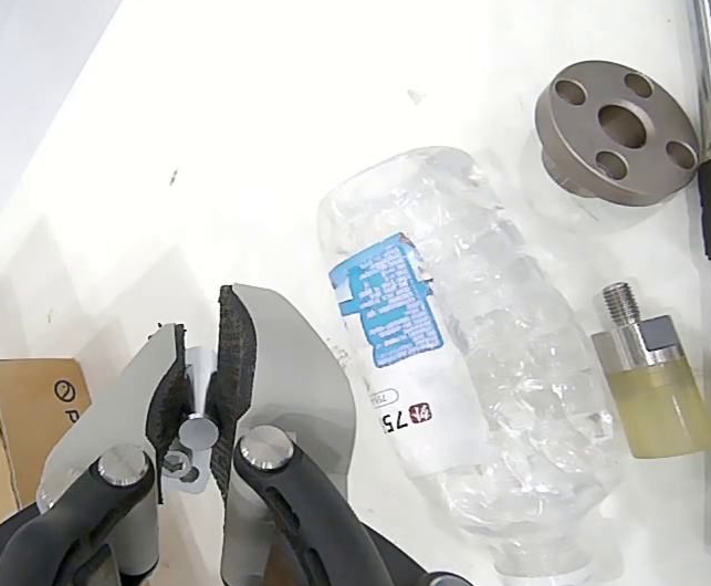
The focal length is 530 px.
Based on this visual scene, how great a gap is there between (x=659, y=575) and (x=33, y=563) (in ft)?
0.753

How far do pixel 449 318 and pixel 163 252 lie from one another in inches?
8.72

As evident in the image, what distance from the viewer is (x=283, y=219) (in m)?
0.301

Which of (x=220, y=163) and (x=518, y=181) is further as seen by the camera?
(x=220, y=163)

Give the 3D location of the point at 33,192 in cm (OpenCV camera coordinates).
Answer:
(-29.7, -9.2, 43.4)

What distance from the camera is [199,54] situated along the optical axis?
0.336 meters

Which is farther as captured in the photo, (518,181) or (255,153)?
(255,153)

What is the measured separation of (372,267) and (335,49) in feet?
0.464

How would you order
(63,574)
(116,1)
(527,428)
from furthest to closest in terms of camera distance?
(116,1), (527,428), (63,574)

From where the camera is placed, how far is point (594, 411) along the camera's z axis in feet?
0.681

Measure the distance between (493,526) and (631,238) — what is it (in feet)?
0.389

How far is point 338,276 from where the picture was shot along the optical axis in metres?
0.226

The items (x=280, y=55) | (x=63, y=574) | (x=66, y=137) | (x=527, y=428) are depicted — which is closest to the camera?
(x=63, y=574)

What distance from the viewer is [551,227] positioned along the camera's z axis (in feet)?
0.784

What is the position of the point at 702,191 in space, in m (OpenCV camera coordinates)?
(0.112, -0.033, 0.205)

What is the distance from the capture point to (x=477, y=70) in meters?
0.255

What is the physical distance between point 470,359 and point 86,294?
1.036ft

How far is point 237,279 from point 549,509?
0.199 m

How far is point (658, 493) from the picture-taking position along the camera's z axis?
219mm

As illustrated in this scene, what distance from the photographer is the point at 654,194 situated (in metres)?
0.198

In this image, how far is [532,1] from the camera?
24.5 cm

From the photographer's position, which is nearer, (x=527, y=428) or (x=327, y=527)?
(x=327, y=527)

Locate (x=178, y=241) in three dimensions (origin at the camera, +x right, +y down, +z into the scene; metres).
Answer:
(-0.122, -0.033, 0.340)
